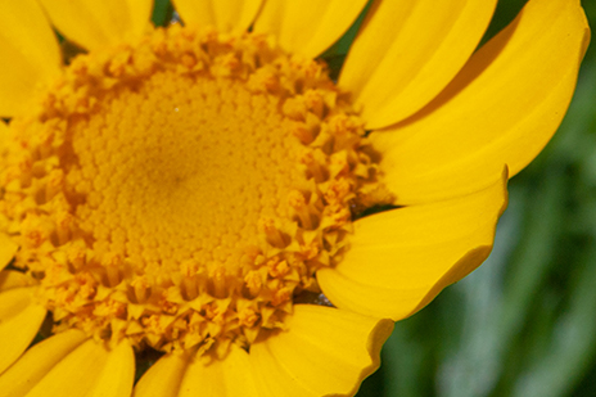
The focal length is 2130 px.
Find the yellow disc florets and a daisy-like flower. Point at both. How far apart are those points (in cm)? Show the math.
Yellow disc florets: at (184, 186), depth ≈ 10.9 cm
Daisy-like flower: at (117, 123), depth ≈ 11.3 cm
Difference across the image ≈ 0.5 cm
Depth difference = 11.3 − 10.9 = 0.4 cm
Total distance = √(difference across the image² + depth difference²) = √(0.5² + 0.4²) = 0.6 cm
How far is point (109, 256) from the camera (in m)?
0.107
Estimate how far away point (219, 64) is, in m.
0.112
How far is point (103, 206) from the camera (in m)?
0.110
